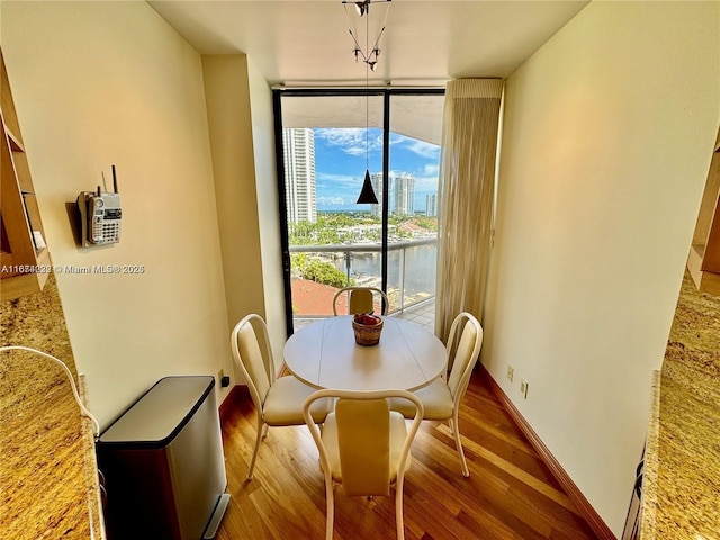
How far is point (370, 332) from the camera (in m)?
1.780
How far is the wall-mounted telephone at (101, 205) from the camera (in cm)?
115.2
